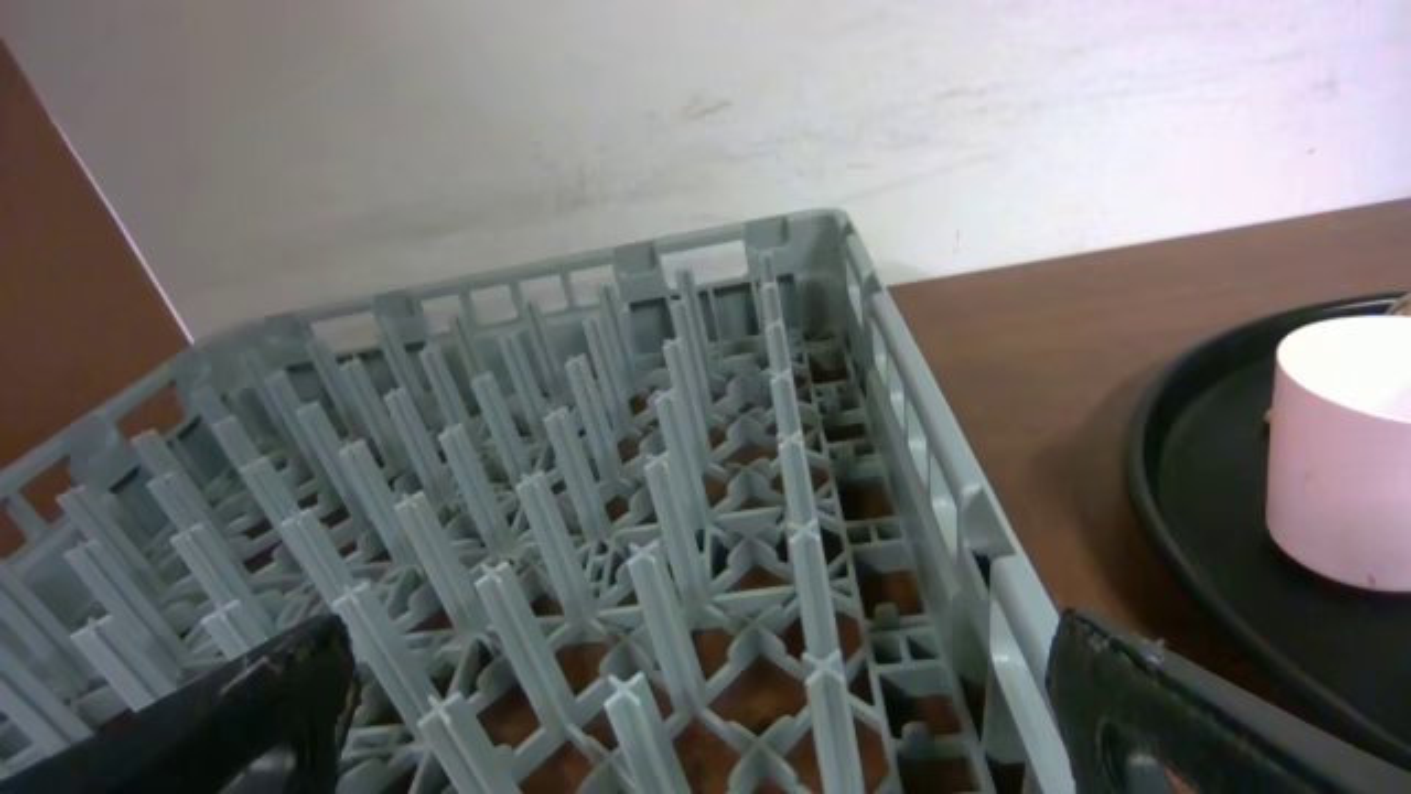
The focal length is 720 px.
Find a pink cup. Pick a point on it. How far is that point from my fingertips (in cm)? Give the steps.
Where the fingertips would meet: at (700, 652), depth ≈ 9.5 cm
Pink cup: at (1339, 433), depth ≈ 24.1 cm
Ahead = object depth − fingertip depth = 24.1 − 9.5 = 14.6 cm
Right of the fingertips ≈ 21.6 cm
Down from the fingertips ≈ -2.2 cm
Total distance = √(ahead² + right² + down²) = √(14.6² + 21.6² + (-2.2)²) = 26.2 cm
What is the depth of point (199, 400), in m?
0.502
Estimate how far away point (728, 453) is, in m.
0.421
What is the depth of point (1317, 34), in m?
0.502
